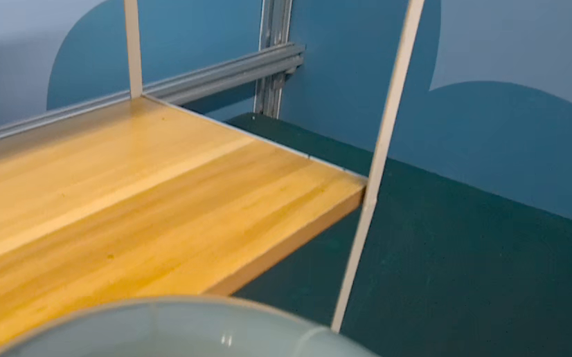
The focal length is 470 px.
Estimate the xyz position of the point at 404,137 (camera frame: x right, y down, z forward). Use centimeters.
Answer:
(15.7, -4.8, 74.5)

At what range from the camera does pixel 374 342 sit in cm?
38.0

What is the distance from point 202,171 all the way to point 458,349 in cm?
26.0

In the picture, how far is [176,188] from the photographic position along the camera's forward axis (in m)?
0.233

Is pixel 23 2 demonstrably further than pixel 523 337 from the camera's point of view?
Yes

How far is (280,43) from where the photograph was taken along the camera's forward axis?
2.580ft

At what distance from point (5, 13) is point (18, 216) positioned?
1.208ft

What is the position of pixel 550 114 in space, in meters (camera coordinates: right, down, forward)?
(0.292, -0.061, 0.650)

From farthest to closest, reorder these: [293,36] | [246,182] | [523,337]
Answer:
[293,36] → [523,337] → [246,182]

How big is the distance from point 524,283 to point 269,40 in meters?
0.510

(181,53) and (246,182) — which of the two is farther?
(181,53)

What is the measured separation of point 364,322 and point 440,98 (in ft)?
1.295

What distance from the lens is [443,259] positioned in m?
0.488

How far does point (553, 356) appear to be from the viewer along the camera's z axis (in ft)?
1.320

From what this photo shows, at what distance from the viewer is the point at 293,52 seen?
2.571 feet

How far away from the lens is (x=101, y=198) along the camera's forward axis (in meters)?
0.220

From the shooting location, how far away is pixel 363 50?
0.748 m

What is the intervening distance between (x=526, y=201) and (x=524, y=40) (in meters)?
0.180

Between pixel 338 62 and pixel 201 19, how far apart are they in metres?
0.215

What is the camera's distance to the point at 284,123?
740 mm

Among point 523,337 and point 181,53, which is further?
point 181,53

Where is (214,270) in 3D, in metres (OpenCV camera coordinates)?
(-0.030, 0.035, 0.183)

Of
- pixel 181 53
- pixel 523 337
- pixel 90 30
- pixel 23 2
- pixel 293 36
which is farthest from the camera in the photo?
pixel 293 36
